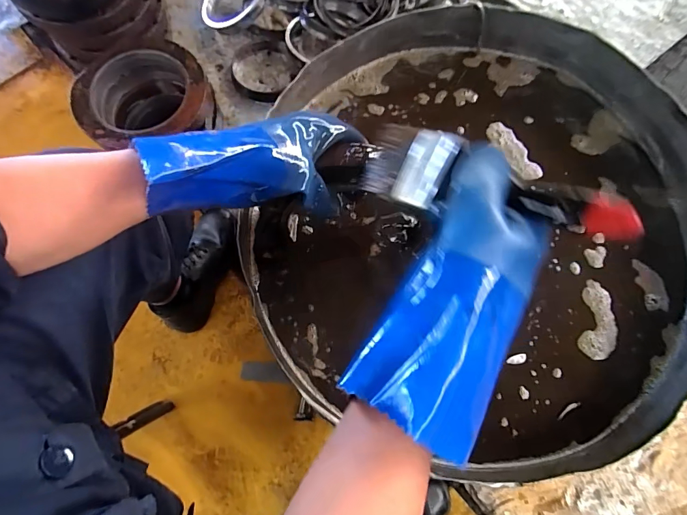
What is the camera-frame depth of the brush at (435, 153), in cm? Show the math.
Edge pixels: (365, 164), (633, 206)
Physical size across the line of sight ≈ 20.8 cm
Apparent size = sqrt((633 - 365)^2 + (206 - 164)^2) = 271 px
Focal length ≈ 390 px
Distance = focal length * physical size / apparent size = 390 * 20.8 / 271 = 29.9 cm
